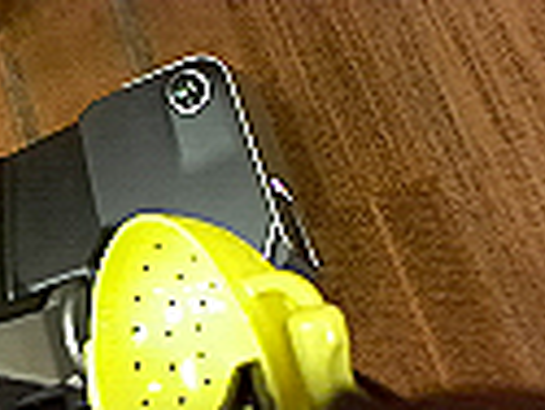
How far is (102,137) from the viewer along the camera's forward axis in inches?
19.93

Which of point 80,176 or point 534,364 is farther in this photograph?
point 534,364

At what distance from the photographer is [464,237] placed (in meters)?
0.691

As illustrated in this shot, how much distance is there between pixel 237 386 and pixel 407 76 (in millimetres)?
713

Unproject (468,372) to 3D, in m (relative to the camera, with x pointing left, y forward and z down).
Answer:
(-0.319, 0.678, 0.276)

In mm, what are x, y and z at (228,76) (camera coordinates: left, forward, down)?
(54, 480, -158)

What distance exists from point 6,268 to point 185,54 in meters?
0.523

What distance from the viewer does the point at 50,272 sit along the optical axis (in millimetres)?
519

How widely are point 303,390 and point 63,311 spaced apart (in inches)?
11.71

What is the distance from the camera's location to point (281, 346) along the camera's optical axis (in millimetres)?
127

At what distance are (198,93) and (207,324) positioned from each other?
1.168ft

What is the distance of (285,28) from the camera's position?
76.2cm

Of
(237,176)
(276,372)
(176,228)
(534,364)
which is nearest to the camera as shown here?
(276,372)

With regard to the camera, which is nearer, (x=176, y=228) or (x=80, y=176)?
(x=176, y=228)

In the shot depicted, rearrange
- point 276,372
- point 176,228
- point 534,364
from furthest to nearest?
point 534,364 > point 176,228 > point 276,372

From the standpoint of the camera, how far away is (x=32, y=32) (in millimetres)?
877

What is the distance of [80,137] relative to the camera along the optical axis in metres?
0.550

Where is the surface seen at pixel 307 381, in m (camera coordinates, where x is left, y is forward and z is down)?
(-0.011, 0.124, 0.055)

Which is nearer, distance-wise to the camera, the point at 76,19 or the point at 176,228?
the point at 176,228

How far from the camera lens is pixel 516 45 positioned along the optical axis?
695 mm

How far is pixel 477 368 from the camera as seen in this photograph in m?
0.676

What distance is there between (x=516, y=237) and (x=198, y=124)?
0.546 metres

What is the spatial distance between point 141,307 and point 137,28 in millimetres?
793
